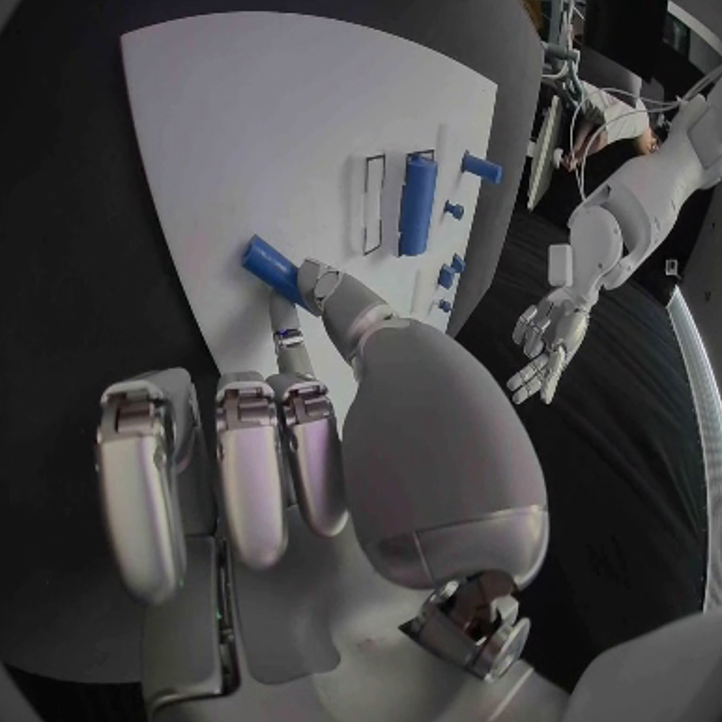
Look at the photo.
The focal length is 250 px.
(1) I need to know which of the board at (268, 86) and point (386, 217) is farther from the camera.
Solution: point (386, 217)
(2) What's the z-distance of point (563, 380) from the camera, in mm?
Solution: 950 millimetres
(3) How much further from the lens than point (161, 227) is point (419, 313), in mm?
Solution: 252 millimetres
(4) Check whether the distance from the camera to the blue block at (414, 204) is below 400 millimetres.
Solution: yes
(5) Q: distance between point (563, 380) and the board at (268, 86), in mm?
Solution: 1322 millimetres
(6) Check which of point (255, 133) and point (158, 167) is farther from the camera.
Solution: point (255, 133)
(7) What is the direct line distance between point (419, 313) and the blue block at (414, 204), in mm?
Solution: 172 millimetres
